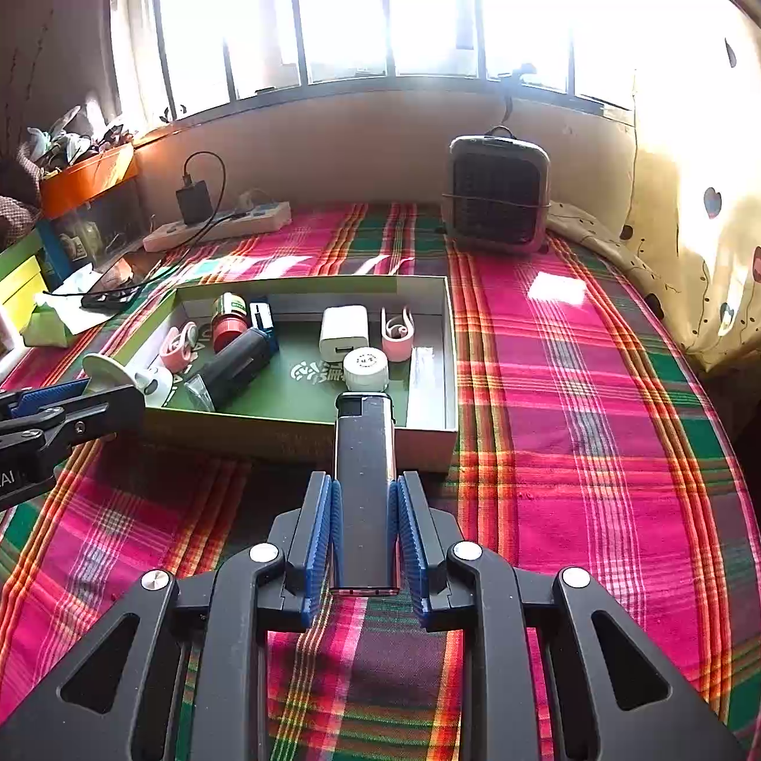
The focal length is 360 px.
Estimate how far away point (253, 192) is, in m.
0.498
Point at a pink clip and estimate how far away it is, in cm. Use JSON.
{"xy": [178, 345], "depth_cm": 25.3}
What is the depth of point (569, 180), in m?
0.418
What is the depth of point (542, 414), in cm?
20.1
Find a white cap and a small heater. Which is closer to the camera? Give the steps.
White cap: pixel (363, 366), depth ≈ 21.5 cm
Small heater: pixel (497, 199), depth ≈ 32.1 cm
Comparison: 21.5 < 32.1
Answer: white cap
